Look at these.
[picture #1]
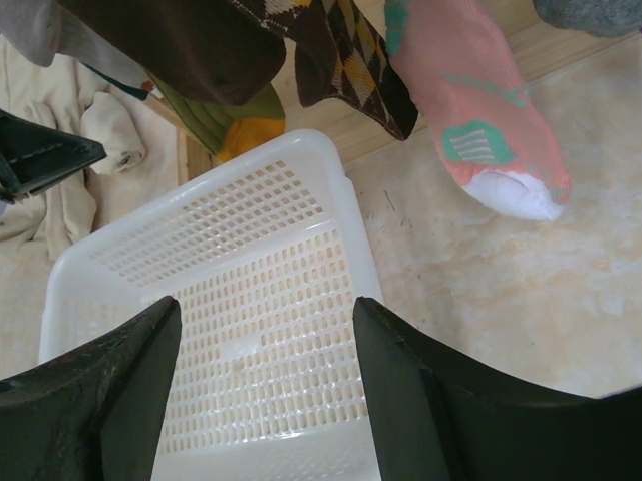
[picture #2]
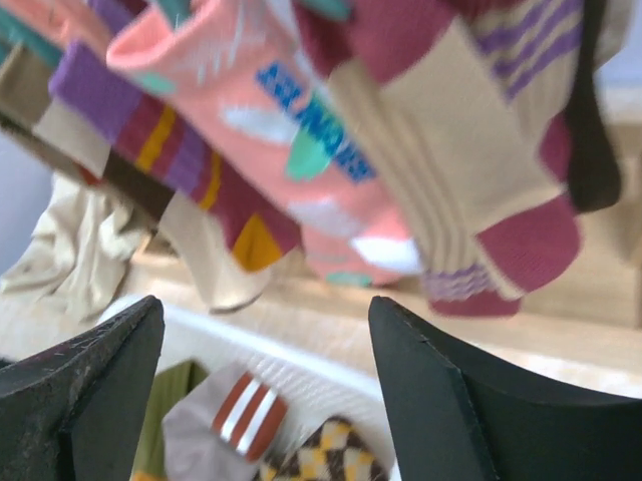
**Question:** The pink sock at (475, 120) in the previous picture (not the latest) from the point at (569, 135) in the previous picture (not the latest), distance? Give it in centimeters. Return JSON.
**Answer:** {"value_cm": 14.9}

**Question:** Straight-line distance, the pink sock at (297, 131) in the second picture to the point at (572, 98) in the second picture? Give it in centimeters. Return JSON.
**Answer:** {"value_cm": 15.1}

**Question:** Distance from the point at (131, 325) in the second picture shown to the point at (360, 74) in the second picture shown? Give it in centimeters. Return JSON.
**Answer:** {"value_cm": 13.0}

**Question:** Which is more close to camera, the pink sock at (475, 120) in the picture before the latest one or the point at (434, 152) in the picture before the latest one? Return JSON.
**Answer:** {"value": "pink sock at (475, 120) in the picture before the latest one"}

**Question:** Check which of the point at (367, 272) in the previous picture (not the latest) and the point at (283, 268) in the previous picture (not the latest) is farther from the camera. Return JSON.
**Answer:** {"value": "point at (283, 268) in the previous picture (not the latest)"}

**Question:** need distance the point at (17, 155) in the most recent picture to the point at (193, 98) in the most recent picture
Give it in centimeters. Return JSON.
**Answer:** {"value_cm": 77.1}

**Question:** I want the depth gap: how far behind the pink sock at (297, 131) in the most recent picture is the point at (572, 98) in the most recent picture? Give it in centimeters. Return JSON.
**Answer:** {"value_cm": 3.3}

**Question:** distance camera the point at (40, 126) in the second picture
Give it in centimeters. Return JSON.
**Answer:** {"value_cm": 22.6}

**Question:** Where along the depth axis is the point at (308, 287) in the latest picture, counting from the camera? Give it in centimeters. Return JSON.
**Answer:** {"value_cm": 44.6}

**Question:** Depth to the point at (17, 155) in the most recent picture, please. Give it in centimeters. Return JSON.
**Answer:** {"value_cm": 76.4}

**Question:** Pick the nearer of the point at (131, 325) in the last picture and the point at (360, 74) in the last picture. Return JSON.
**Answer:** {"value": "point at (131, 325) in the last picture"}

